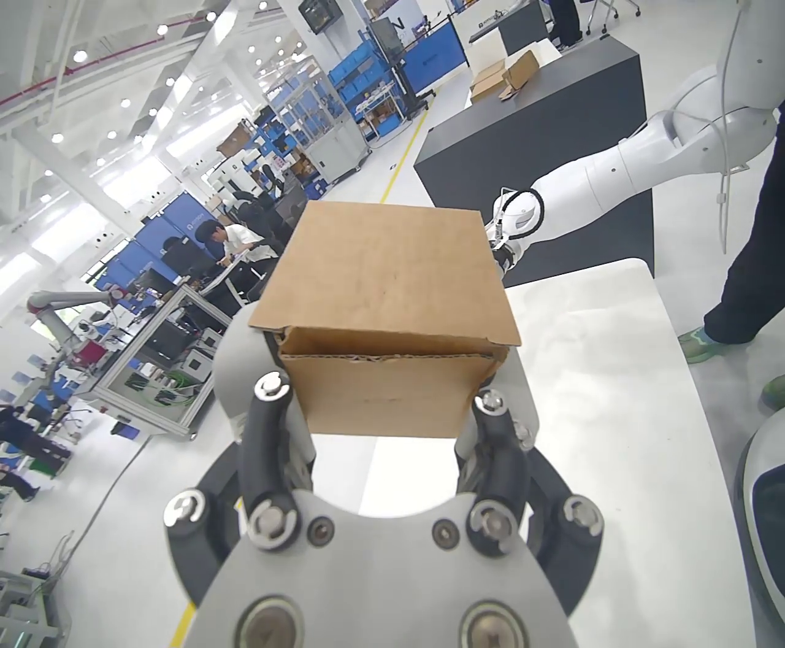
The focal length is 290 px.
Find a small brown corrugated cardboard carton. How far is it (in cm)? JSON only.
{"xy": [385, 307], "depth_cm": 9.6}
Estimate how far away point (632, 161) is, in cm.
39.8
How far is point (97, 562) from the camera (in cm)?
228.8
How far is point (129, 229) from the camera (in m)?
5.469
